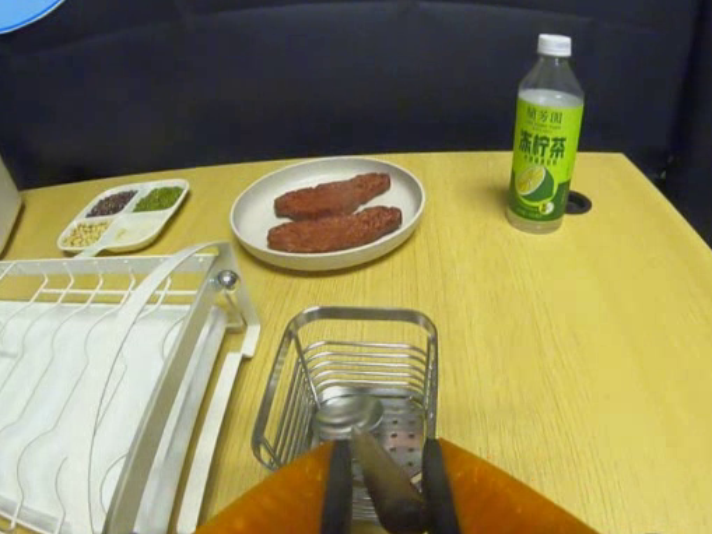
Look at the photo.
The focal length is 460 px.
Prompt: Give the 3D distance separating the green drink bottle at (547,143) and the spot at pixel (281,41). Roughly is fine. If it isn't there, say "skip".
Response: approx. 414 millimeters

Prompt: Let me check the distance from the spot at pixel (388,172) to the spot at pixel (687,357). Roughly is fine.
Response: approx. 358 millimeters

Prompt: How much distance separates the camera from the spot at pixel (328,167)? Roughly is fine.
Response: approx. 513 millimeters

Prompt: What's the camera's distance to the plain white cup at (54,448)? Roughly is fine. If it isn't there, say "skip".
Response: skip

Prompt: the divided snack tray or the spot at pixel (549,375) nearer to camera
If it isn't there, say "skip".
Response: the spot at pixel (549,375)

